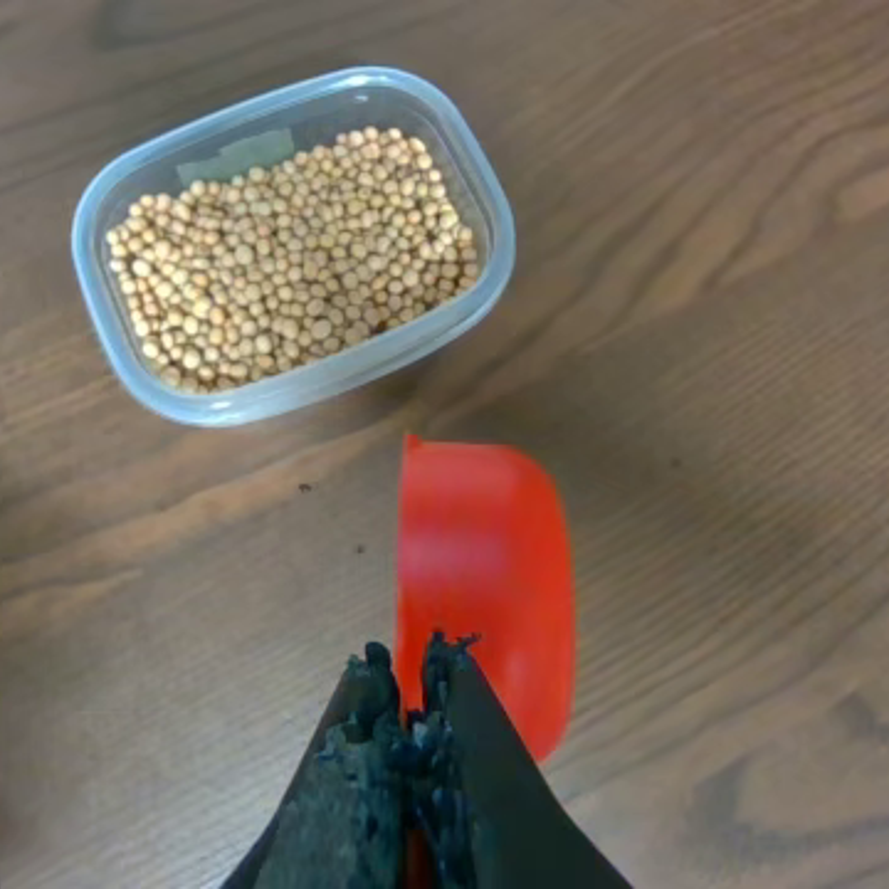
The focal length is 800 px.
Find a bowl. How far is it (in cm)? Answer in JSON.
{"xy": [290, 122], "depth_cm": 32.0}
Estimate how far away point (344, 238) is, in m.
0.323
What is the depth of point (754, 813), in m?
0.321
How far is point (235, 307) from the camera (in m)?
0.312
